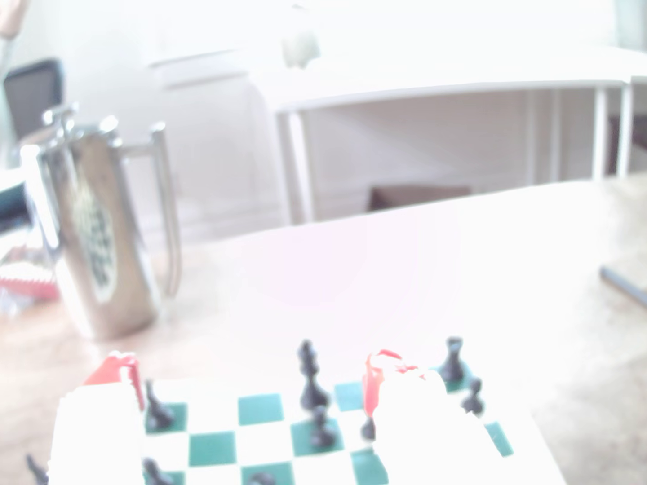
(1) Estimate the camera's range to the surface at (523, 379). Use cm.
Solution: 35.4
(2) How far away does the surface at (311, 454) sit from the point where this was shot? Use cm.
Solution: 31.9
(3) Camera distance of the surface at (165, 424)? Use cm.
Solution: 34.6
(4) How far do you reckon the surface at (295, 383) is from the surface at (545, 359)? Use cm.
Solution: 18.2
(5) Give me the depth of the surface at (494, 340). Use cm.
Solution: 39.3
